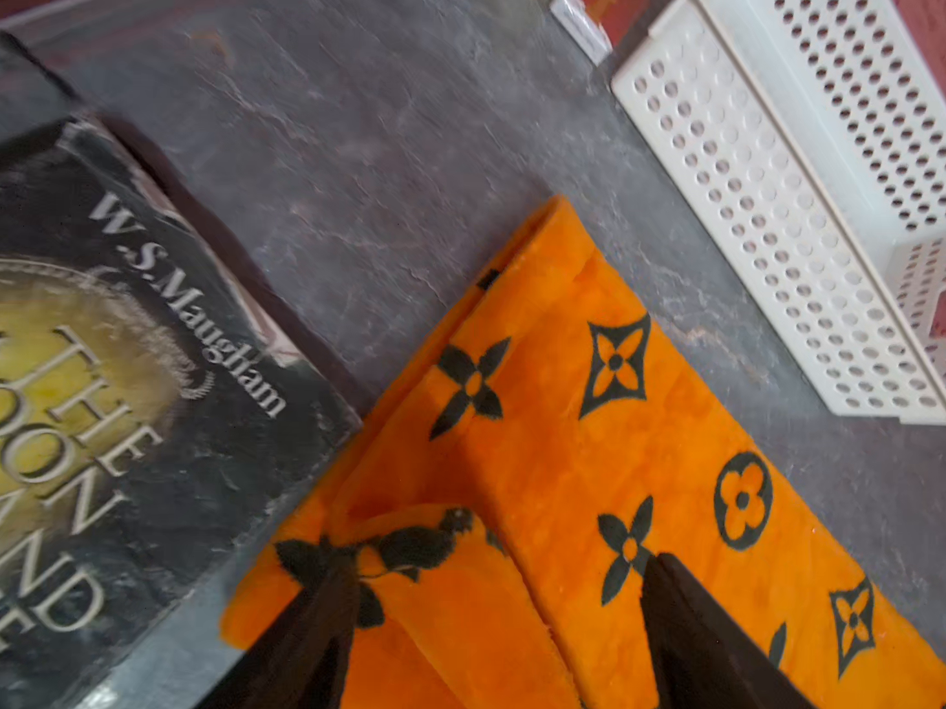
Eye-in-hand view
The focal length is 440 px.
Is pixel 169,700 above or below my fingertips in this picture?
below
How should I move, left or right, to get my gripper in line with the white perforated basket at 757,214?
right
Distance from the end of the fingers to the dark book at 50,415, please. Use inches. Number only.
6.1
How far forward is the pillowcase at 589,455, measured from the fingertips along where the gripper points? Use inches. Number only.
4.8
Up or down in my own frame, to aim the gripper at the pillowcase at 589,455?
down
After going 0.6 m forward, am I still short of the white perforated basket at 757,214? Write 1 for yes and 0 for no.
0
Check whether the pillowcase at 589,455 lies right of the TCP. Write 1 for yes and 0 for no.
1
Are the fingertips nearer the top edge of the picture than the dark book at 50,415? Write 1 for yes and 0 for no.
0
